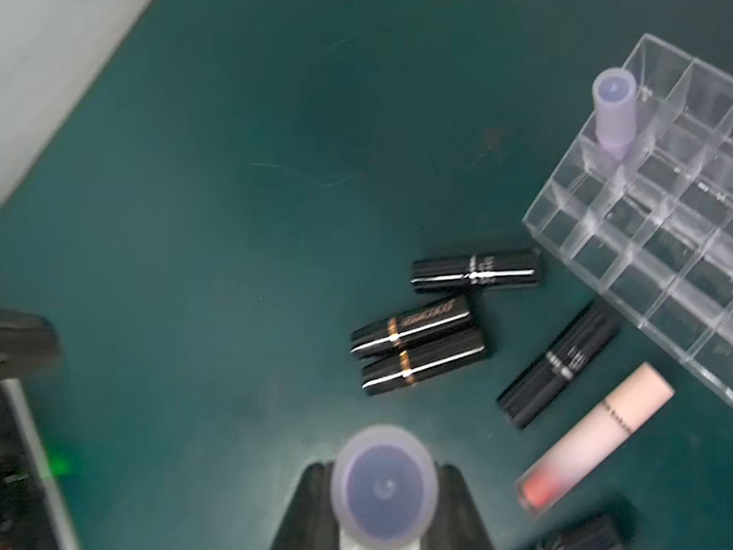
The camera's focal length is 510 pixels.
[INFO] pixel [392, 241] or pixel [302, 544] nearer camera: pixel [302, 544]
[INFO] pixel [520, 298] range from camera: 307mm
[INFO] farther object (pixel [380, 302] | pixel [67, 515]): pixel [67, 515]
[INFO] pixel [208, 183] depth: 436mm
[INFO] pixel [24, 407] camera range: 478mm
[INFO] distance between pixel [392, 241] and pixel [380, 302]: 40mm
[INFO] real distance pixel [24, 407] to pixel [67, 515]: 108mm
